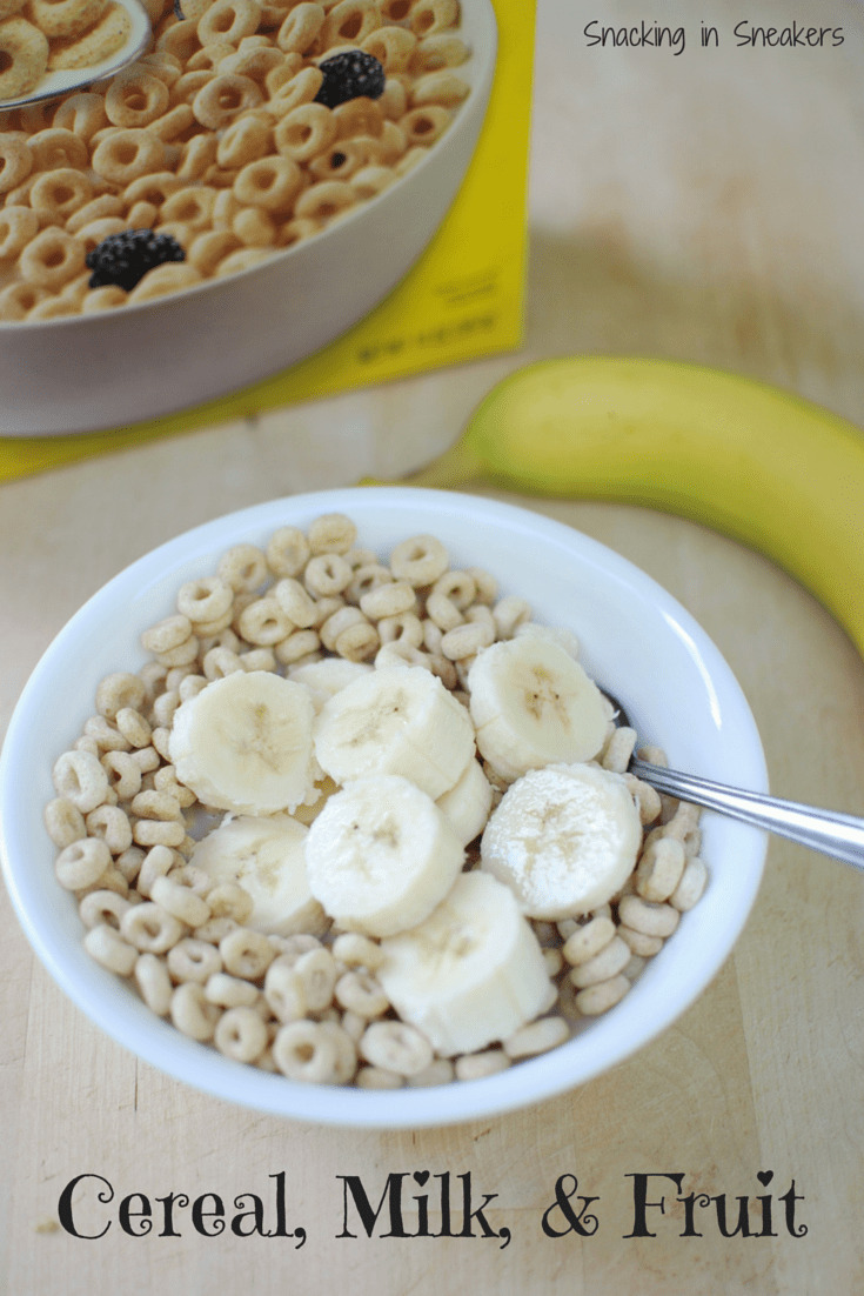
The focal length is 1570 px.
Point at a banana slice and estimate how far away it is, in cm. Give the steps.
Position in the image: (468, 968)
Endpoints: (429, 1039), (510, 892)
Size in pixels = sqrt((510 - 429)**2 + (1039 - 892)**2) = 168 px
Physical size ~ 2.9 cm
Distance from the camera = focal length * physical size / size in pixels = 1570 * 2.9 / 168 = 27.1 cm
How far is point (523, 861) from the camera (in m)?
0.287
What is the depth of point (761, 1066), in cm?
30.1
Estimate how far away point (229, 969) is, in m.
0.273
